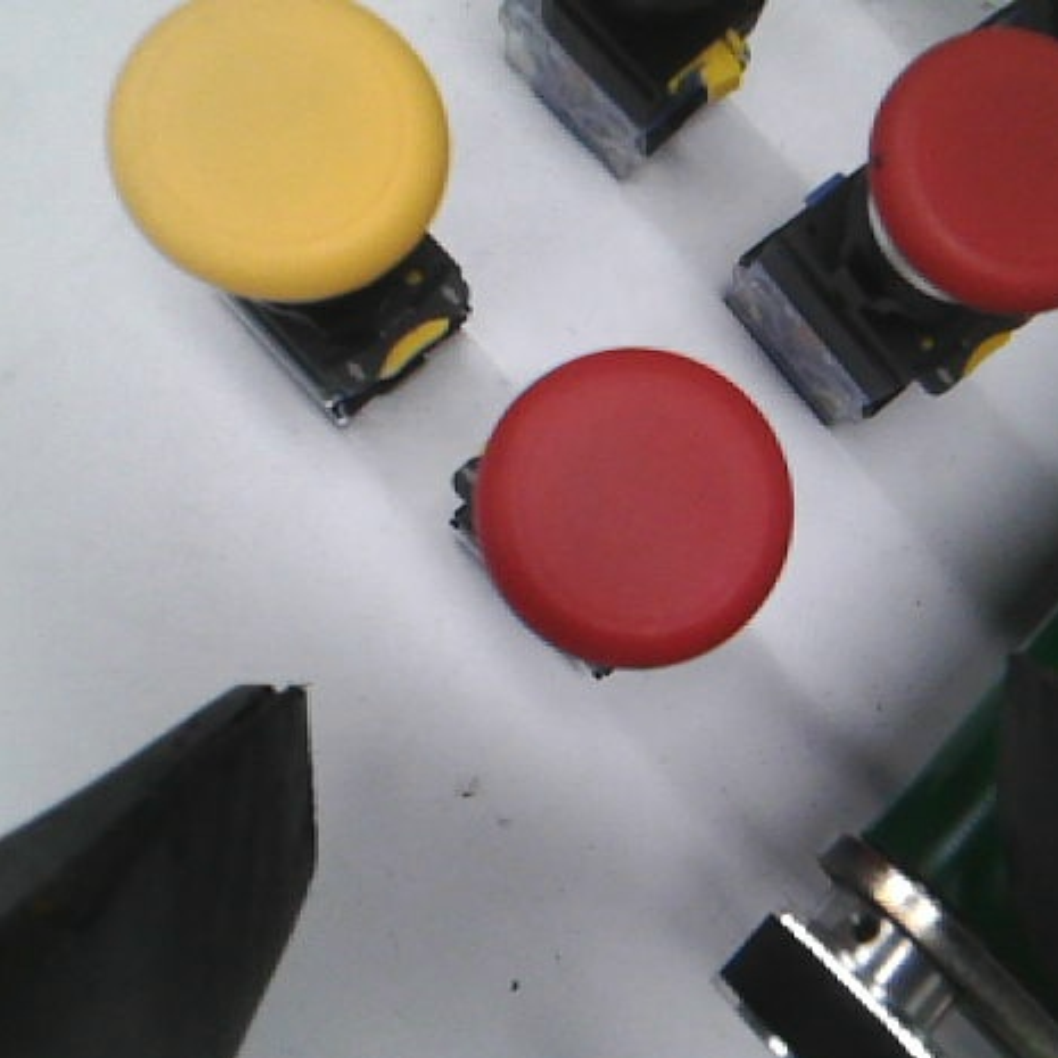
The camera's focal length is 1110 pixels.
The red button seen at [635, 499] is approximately 3.7 cm in width.
